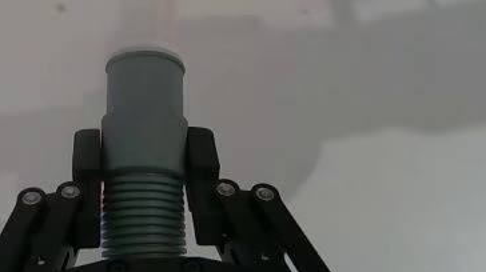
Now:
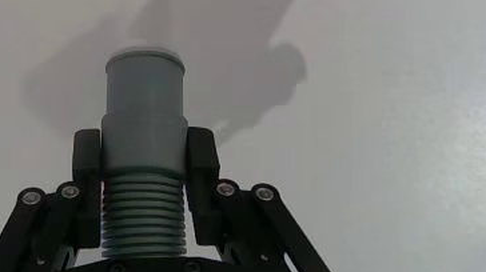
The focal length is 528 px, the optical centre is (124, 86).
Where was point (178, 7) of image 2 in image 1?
[375, 38]
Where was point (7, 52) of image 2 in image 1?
[152, 21]
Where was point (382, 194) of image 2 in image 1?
out of view
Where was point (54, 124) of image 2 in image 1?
hidden
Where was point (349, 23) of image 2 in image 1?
out of view
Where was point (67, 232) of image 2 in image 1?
on the gripper
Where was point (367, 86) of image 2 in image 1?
out of view
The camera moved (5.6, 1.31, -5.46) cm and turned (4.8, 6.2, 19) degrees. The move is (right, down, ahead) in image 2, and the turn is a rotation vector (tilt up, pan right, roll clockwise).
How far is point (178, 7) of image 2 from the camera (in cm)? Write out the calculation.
In image 1: (375, 38)
Lens distortion: small
With the camera's turn undone = (375, 38) rotated by (-4.8, -6.2, -19) degrees = (287, 17)
Disparity in x = 287 − 178 = 109 px
Pixels from centre = 287 − 124 = 163 px
Depth = (focal length × move right − pixels from centre × move ahead) ÷ disparity = (528 × 5.6 − 163 × (-5.46)) ÷ 109 = (2956.8 − (-889.98)) ÷ 109 = 3846.78 ÷ 109 = 35.3 cm
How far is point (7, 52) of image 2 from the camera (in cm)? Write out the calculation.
In image 1: (152, 21)
Lens distortion: small
With the camera's turn undone = (152, 21) rotated by (-4.8, -6.2, -19) degrees = (80, 69)
Disparity in x = 80 − 7 = 73 px
Pixels from centre = 80 − 124 = -44 px
Depth = (focal length × move right − pixels from centre × move ahead) ÷ disparity = (528 × 5.6 − (-44) × (-5.46)) ÷ 73 = (2956.8 − 240.24) ÷ 73 = 2716.56 ÷ 73 = 37.2 cm
